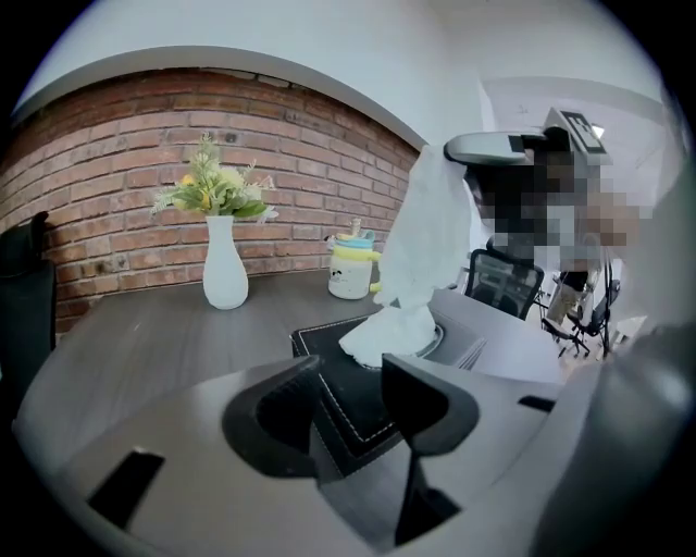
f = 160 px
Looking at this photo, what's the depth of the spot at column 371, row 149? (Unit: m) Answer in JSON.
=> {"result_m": 0.633}
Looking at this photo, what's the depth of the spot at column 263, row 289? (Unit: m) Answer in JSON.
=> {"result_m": 0.441}
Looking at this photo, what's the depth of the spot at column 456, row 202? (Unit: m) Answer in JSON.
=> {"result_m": 0.135}
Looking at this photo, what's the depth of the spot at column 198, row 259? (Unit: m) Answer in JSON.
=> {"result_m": 0.401}
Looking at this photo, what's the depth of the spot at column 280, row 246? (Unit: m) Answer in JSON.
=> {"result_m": 0.554}
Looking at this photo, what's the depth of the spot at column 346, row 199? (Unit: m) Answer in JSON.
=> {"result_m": 0.651}
